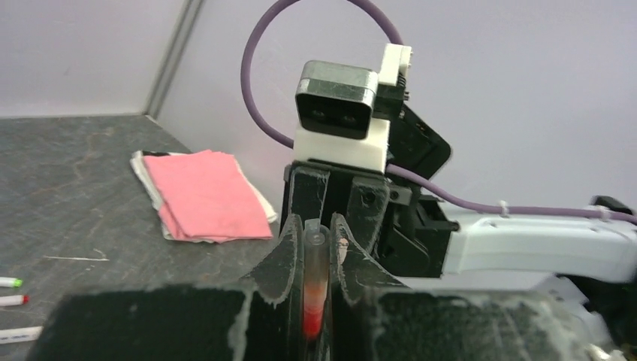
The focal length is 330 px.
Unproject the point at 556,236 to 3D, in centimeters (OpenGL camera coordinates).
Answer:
(20.5, -4.8, -28.3)

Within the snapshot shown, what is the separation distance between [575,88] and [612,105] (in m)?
0.060

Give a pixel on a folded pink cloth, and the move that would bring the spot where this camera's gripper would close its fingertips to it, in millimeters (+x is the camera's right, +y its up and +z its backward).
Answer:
(206, 192), offset (-212, -2, -443)

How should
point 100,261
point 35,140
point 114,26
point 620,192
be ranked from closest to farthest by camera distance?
point 100,261, point 35,140, point 620,192, point 114,26

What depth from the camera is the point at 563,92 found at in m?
0.539

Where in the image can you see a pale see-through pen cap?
(315, 260)

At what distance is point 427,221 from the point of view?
0.271 m

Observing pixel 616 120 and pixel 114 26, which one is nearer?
pixel 616 120

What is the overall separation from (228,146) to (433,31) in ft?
1.722

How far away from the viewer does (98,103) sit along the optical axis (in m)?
0.687

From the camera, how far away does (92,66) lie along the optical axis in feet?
2.078

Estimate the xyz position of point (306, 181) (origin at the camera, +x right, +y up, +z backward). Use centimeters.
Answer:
(-1.0, 0.0, -19.1)

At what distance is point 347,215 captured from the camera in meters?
0.185

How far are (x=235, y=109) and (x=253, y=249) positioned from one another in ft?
1.193

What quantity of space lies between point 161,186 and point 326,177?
46.1 centimetres

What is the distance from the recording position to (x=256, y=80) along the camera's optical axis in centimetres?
74.6

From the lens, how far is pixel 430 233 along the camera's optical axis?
0.263 metres

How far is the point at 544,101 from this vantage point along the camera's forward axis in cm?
55.2

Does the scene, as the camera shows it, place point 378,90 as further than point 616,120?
No
